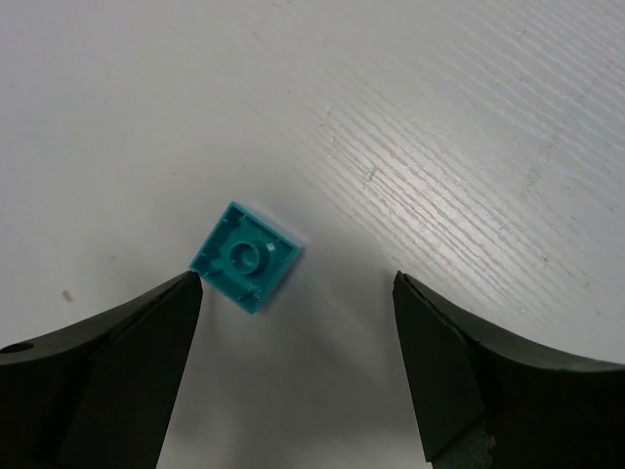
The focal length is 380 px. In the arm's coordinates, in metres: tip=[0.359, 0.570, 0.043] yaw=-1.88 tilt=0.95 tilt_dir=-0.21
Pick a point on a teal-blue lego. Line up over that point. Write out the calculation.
Teal-blue lego: pixel (244, 257)
Where the gripper would land: (303, 280)
Error right in the picture ~ -0.021 m
Error up in the picture ~ 0.009 m
Picture right, in the arm's axes = (cos(yaw), sin(yaw)) = (cos(-1.88), sin(-1.88)) = (-0.304, -0.953)
Picture up, in the arm's axes = (-sin(yaw), cos(yaw)) = (0.953, -0.304)
Move = error right * picture right + error up * picture up = -0.021 * (-0.304, -0.953) + 0.009 * (0.953, -0.304) = (0.015, 0.017) m
Goal = tip + move = (0.359, 0.570) + (0.015, 0.017) = (0.374, 0.587) m
Length of the move = sqrt(0.015**2 + 0.017**2) = 0.023 m
Lined up before moving (within 0.02 m)? 0.023 >= 0.02, so no
